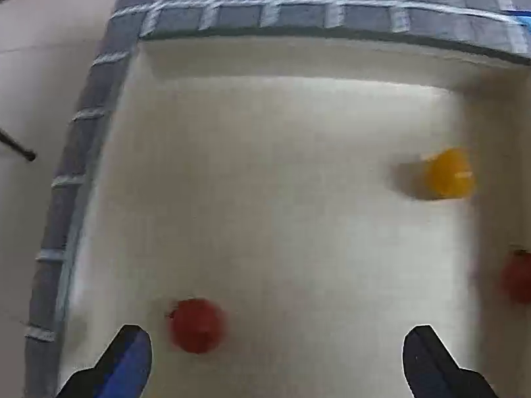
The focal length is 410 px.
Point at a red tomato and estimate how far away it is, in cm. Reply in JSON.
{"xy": [197, 321], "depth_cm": 15.0}
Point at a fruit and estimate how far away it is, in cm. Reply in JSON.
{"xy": [526, 273], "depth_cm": 14.4}
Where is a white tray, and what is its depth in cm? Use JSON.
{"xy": [256, 173], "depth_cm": 18.6}
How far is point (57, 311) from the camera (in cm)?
14.6
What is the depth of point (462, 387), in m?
0.074
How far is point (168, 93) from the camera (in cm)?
20.6
